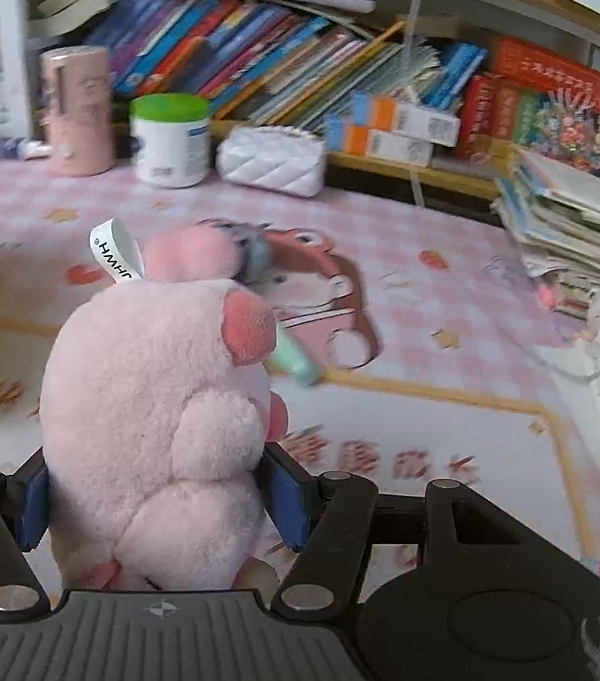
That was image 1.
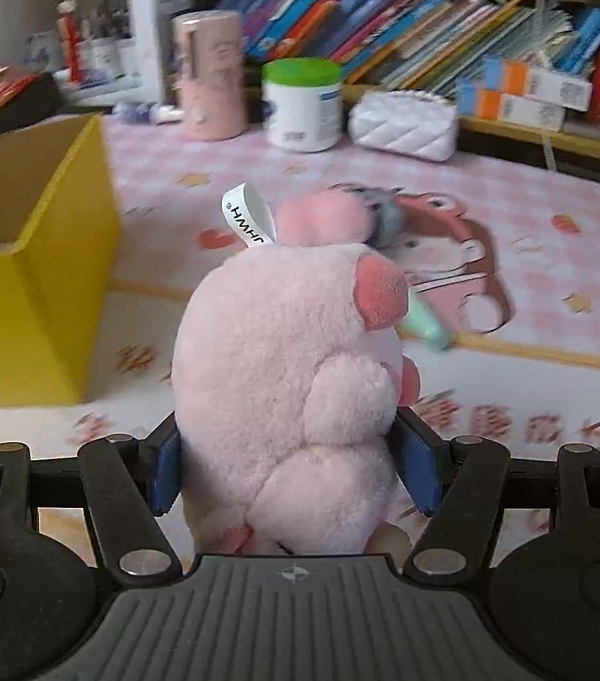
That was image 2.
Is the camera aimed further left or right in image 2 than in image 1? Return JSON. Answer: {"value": "left"}
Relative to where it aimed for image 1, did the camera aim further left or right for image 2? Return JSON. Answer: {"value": "left"}
